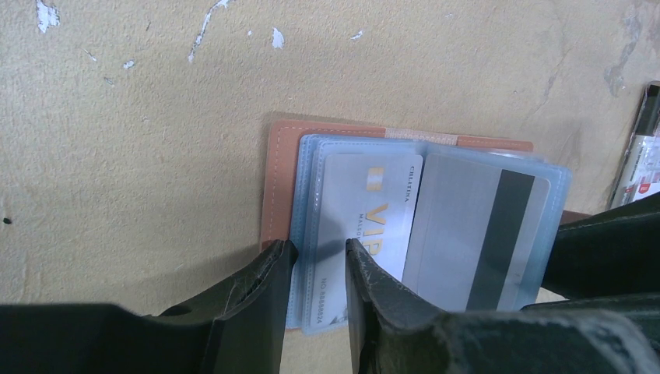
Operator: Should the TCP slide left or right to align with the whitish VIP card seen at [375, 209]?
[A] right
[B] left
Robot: A
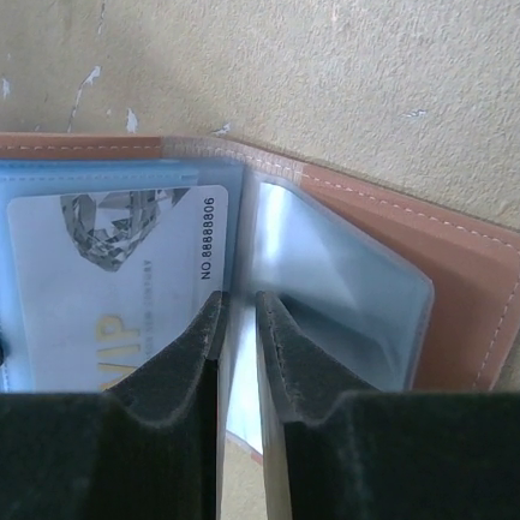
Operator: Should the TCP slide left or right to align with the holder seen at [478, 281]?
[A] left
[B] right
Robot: B
